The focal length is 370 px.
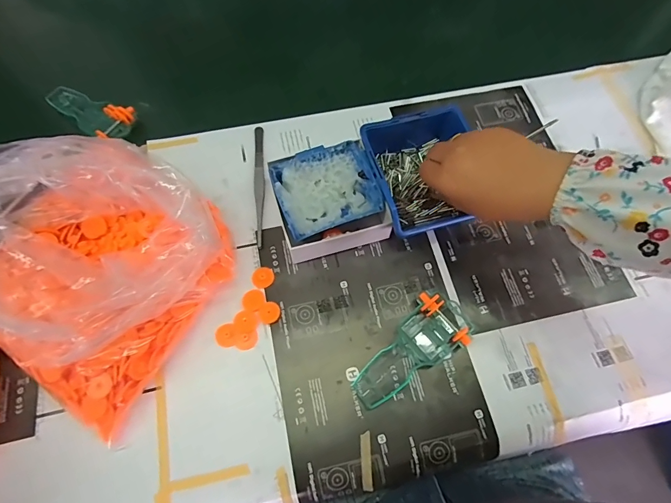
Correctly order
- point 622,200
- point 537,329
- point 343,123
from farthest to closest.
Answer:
point 343,123, point 537,329, point 622,200

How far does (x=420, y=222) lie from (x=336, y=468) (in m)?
0.247

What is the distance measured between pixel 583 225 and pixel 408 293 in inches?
6.43

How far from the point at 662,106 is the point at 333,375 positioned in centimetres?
51.5

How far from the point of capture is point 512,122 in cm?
47.4

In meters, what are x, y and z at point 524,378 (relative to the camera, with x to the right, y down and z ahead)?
(0.177, 0.119, 0.351)

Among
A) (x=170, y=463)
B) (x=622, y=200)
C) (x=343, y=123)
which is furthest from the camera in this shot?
(x=343, y=123)

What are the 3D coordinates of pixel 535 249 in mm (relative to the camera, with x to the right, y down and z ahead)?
(216, -2, 402)

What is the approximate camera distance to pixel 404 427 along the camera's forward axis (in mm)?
334

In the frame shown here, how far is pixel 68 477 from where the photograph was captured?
33.1cm

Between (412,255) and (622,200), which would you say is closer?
(622,200)

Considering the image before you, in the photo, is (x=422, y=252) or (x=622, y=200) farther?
(x=422, y=252)

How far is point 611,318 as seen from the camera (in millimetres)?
375

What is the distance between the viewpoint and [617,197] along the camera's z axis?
263 mm

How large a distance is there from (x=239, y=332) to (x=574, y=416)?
31.9 centimetres

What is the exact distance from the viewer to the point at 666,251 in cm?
25.8

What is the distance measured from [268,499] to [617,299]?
15.28 inches

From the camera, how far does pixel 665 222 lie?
249 mm

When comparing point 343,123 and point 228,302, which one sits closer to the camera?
point 228,302

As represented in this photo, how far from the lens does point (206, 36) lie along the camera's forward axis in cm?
76.0

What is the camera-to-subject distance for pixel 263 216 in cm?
41.2

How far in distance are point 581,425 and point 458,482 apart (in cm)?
15.2

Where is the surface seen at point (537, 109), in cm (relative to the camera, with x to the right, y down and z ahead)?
(25.9, -18.3, 48.1)
